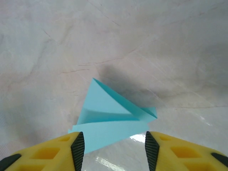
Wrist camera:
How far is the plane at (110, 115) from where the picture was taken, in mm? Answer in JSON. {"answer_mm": 152}
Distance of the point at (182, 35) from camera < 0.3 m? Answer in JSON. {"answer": true}
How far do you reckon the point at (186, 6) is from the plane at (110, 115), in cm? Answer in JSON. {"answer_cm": 12.2}
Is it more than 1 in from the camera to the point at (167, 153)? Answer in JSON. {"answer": true}
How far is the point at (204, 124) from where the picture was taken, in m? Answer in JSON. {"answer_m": 0.118}
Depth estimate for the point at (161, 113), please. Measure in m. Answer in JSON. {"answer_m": 0.140}
